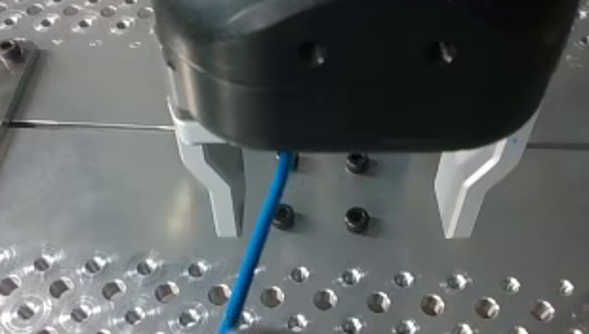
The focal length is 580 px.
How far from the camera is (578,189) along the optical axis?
24.5cm

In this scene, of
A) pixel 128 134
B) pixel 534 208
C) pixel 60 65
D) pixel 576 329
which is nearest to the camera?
pixel 576 329

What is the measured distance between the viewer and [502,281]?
8.64 inches

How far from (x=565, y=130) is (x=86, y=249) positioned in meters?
0.21

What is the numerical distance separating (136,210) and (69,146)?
0.05 meters

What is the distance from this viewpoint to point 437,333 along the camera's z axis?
20.8 centimetres

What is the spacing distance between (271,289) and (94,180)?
93mm

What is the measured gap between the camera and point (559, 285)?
21.9 cm

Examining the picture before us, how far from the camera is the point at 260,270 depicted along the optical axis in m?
0.22

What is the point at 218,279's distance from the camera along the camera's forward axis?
221 millimetres

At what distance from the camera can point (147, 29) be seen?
308mm

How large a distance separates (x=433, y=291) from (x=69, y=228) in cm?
14.7

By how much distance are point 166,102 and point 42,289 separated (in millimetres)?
102

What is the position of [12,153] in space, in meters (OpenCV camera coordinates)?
(-0.125, -0.006, 0.259)

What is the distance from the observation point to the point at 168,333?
0.21 meters

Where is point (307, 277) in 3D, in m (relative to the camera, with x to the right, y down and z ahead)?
(0.005, 0.043, 0.221)

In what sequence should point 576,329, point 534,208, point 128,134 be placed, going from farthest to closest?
point 128,134
point 534,208
point 576,329

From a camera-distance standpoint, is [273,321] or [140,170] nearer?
[273,321]

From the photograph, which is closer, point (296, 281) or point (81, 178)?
point (296, 281)

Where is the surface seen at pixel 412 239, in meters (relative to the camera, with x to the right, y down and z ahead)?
(0.048, 0.029, 0.231)

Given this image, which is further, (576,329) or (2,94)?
(2,94)

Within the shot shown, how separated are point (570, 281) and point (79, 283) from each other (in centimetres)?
18.8

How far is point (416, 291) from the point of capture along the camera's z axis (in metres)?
0.22
